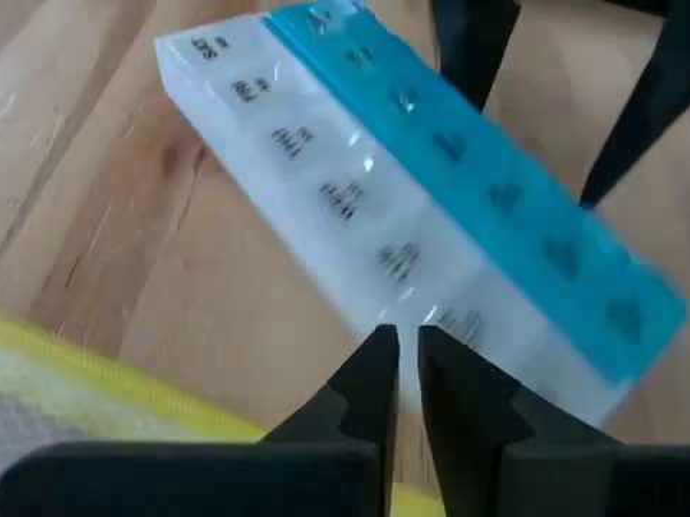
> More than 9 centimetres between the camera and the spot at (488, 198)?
Yes.
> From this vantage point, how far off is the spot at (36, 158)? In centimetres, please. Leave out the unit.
16.9
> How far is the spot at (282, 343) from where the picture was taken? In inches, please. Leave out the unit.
5.8
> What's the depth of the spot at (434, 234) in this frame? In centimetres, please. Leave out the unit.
14.2
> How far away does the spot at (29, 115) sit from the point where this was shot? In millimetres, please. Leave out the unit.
179
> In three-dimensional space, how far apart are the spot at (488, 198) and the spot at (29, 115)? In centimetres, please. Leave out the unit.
17.1
